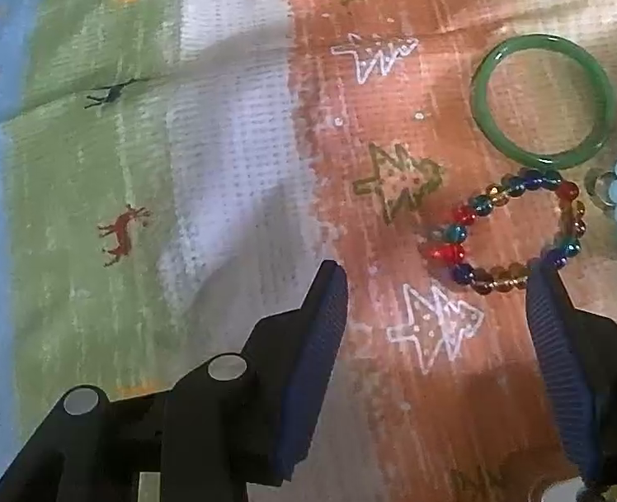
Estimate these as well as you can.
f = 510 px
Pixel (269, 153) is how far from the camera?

About 23.4 cm from the camera.

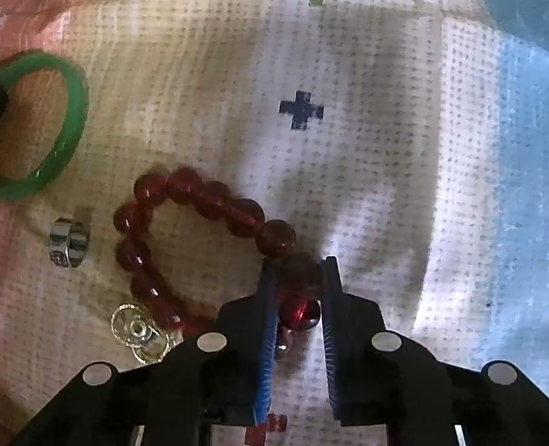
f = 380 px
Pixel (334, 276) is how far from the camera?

About 11.0 cm from the camera.

